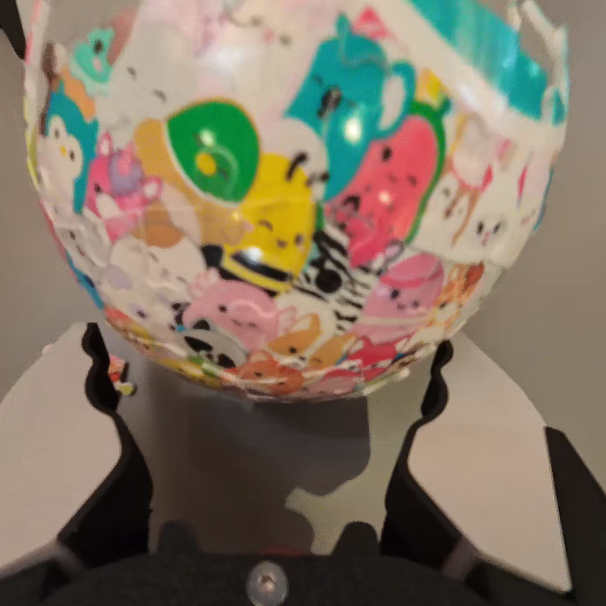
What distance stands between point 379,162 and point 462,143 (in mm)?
13

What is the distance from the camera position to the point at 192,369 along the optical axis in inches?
2.89

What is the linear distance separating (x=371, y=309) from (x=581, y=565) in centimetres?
5.3

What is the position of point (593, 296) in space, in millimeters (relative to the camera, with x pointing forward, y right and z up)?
(197, 149, 0)

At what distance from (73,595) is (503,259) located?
0.088m

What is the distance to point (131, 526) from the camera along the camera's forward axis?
0.064 meters

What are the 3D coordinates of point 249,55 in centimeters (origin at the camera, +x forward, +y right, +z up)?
(4.8, -0.7, 3.1)

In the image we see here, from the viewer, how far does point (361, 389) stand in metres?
0.083

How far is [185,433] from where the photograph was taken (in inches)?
5.86

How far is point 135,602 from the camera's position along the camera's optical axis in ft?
0.132

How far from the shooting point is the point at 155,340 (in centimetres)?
6.9

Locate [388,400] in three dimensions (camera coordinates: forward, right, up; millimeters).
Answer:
(167, 40, -49)

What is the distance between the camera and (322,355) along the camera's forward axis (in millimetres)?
66

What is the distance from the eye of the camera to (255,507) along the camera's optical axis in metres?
0.145

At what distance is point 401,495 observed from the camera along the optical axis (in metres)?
0.068
